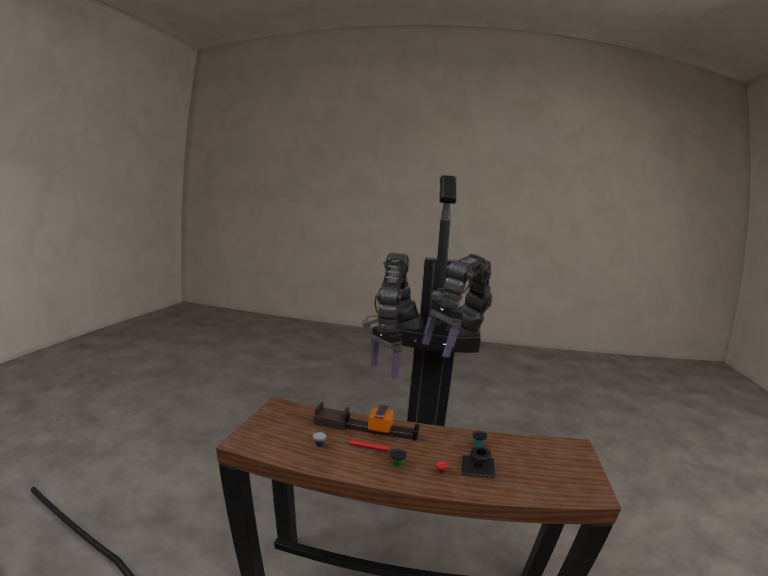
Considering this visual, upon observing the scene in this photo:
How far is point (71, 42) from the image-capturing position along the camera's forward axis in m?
2.860

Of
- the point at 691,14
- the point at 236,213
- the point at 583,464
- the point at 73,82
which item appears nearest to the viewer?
the point at 583,464

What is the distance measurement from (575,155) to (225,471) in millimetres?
4868

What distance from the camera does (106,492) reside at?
1.615 meters

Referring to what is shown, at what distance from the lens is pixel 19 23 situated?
2.114m

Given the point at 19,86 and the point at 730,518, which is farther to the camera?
the point at 19,86

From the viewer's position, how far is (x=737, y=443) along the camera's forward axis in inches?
88.04

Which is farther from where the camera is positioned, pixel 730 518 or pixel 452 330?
pixel 730 518

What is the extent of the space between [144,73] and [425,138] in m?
3.939

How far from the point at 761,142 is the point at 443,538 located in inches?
236.41

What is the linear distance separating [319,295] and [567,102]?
414.2 centimetres

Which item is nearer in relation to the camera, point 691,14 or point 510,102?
point 691,14

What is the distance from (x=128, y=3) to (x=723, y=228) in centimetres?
822.4

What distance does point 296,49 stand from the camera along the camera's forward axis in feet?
15.787

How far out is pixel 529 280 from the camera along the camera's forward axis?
472.4 cm

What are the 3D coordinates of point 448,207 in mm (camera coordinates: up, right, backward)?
(392, 314, -1890)

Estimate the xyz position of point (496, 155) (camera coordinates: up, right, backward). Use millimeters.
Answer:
(1624, 1379, -4551)

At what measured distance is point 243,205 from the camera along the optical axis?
210.95 inches

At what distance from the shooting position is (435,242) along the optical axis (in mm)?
4894

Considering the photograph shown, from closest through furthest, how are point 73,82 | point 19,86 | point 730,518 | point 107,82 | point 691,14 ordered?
point 730,518 → point 19,86 → point 691,14 → point 73,82 → point 107,82

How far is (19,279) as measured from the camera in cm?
289.2

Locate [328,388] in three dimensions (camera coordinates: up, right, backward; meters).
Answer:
(-0.875, -0.483, -3.358)

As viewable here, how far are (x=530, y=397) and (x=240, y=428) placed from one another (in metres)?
2.866
